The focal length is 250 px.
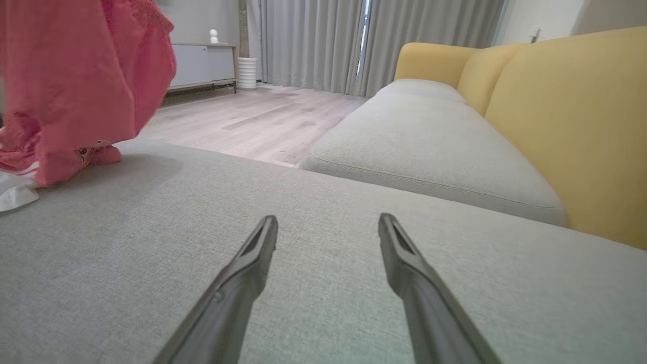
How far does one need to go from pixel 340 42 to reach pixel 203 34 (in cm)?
166.5

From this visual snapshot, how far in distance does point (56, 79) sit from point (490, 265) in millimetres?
457

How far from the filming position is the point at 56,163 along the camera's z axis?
26.1cm

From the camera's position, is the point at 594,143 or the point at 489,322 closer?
the point at 489,322

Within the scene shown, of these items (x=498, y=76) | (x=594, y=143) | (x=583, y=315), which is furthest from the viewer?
(x=498, y=76)

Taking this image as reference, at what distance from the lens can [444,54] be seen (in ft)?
7.255

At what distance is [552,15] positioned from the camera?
142.5 cm

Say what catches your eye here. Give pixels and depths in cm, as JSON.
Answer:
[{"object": "yellow backrest", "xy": [556, 127], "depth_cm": 61.5}]

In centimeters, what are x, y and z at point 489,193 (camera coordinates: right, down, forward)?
(30.9, -1.6, 46.0)

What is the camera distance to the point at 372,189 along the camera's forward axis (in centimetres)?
34.8

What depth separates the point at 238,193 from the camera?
0.292 meters

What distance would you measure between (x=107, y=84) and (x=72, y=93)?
0.111 feet

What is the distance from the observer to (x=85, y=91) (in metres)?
0.253

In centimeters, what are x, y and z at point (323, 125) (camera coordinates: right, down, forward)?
(-0.2, -62.2, 201.7)

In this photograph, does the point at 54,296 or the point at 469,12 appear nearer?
the point at 54,296

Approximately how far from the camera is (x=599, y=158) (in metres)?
0.448

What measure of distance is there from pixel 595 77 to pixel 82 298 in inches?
35.56

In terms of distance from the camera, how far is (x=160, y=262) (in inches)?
7.68
